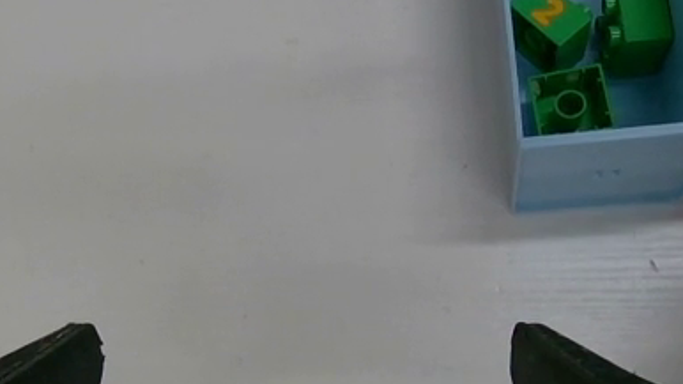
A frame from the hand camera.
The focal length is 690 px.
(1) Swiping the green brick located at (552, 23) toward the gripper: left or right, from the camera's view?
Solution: left
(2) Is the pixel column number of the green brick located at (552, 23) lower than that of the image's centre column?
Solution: no
